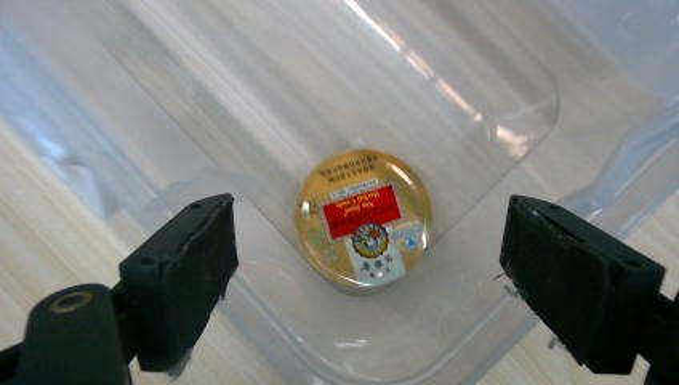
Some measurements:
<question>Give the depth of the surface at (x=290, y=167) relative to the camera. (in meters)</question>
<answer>0.200</answer>
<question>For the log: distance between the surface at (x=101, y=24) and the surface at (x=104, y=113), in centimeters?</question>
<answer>5.3</answer>
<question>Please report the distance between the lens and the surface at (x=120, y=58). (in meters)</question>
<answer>0.203</answer>
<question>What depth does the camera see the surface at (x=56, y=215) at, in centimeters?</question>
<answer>20.2</answer>
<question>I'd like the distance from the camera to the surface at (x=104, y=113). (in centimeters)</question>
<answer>20.3</answer>
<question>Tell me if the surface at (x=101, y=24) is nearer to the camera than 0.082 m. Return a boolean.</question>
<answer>false</answer>
